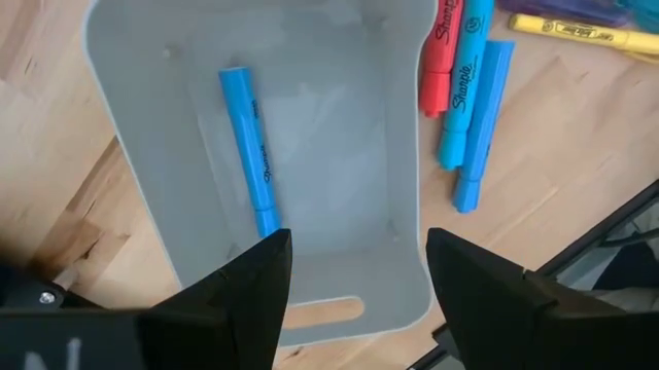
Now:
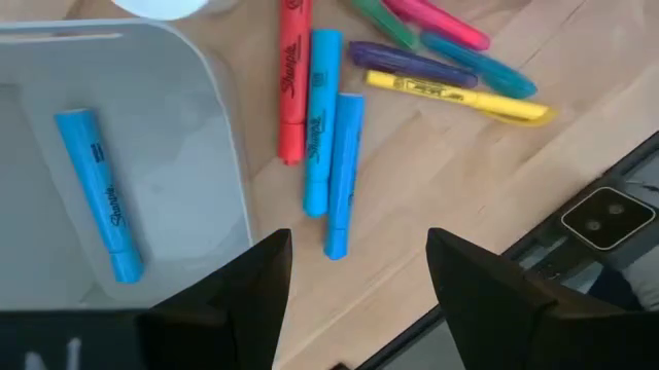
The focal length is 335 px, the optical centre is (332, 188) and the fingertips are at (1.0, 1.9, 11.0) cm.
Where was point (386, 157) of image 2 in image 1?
[520, 107]
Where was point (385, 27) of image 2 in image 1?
out of view
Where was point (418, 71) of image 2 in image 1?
[566, 12]
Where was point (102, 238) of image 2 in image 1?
[250, 196]
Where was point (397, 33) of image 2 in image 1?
out of view
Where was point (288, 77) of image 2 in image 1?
[445, 23]
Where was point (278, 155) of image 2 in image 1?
[420, 107]
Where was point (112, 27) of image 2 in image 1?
out of view
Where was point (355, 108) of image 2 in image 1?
[503, 54]
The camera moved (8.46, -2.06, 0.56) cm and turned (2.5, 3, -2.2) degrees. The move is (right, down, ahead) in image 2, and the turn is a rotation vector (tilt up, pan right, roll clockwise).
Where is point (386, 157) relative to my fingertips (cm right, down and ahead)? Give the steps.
In image 1: (520, 107)
Lens distortion: small
Corrected for the turn = (520, 107) rotated by (-2.5, -3, 2.2) degrees = (499, 131)
Disparity in x = 499 − 386 = 113 px
Pixels from centre = 499 − 332 = 167 px
Depth = (focal length × move right − pixels from centre × move ahead) / disparity = (335 × 8.46 − 167 × 0.56) / 113 = (2834.1 − 93.52) / 113 = 2740.58 / 113 = 24.3 cm
Right of the camera = (x − centre x) × depth / focal length = (386 − 332) × 24.3 / 335 = 3.9 cm
Down from the camera = (y − centre y) × depth / focal length = (157 − 188) × 24.3 / 335 = -2.2 cm
From the fingertips = (right, down, depth) − fingertips = (3.9, -2.2, 24.3) − (1.0, 1.9, 11.0) = (2.9, -4.1, 13.3) cm
Between the fingers? no
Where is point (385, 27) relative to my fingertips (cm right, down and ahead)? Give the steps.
In image 1: out of view, so can't triangulate
Depth ≈ 19.6 cm
Right of the camera = (x − centre x) × depth / focal length = (385 − 332) × 19.6 / 335 = 3.1 cm
Down from the camera = (y − centre y) × depth / focal length = (27 − 188) × 19.6 / 335 = -9.4 cm
From the fingertips = (right, down, depth) − fingertips = (3.1, -9.4, 19.6) − (1.0, 1.9, 11.0) = (2.1, -11.3, 8.6) cm
Between the fingers? no
